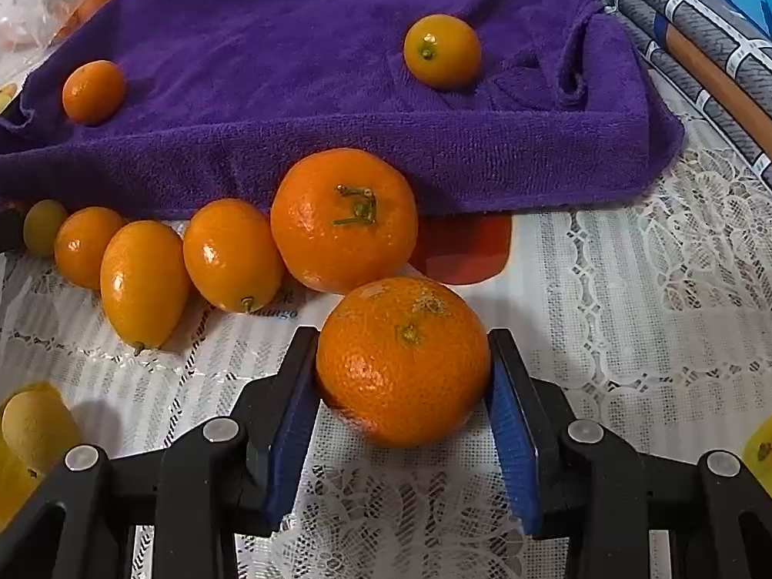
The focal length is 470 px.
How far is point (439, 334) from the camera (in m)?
0.101
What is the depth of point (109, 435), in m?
0.117
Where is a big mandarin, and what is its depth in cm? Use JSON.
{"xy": [402, 371], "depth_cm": 9.6}
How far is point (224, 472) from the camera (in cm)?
6.9
